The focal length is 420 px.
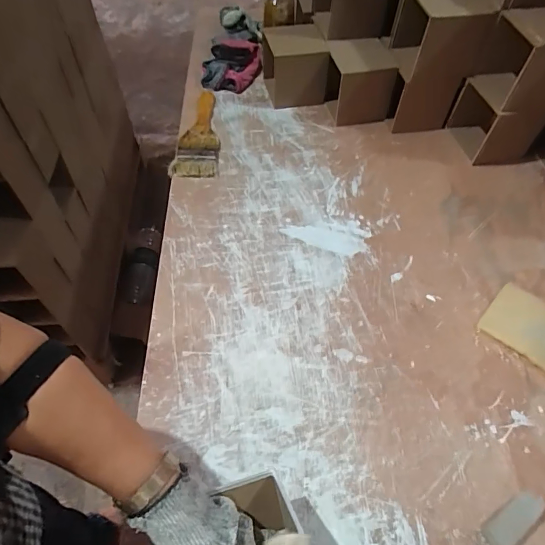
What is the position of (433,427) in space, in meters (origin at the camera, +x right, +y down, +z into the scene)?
(0.196, 0.189, 0.508)

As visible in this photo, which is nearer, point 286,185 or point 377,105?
point 286,185

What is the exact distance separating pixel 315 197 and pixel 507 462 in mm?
467

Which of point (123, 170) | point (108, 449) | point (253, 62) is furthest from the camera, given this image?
point (123, 170)

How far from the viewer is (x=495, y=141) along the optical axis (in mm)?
750

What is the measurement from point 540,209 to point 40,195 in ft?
3.251

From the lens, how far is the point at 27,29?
3.067 ft

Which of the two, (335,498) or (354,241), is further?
(354,241)

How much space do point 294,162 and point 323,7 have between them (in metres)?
0.354

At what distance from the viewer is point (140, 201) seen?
1512 millimetres

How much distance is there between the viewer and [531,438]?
0.502 m

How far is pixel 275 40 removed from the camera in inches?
32.81

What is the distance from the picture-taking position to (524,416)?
517 millimetres

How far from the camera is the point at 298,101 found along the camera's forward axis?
881mm

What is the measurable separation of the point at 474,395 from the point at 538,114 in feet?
1.627

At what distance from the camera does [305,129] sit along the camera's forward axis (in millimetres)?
828

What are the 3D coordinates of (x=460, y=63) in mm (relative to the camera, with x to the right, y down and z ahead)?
(330, -366, 733)

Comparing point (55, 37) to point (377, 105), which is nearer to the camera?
point (377, 105)

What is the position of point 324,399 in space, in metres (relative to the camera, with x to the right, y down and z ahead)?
(0.064, 0.158, 0.520)

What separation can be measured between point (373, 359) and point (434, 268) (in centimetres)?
19.1

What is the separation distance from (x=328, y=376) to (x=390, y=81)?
22.08 inches

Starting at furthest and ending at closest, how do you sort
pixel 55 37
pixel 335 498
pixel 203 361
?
pixel 55 37, pixel 203 361, pixel 335 498

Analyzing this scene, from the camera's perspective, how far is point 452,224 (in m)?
0.698
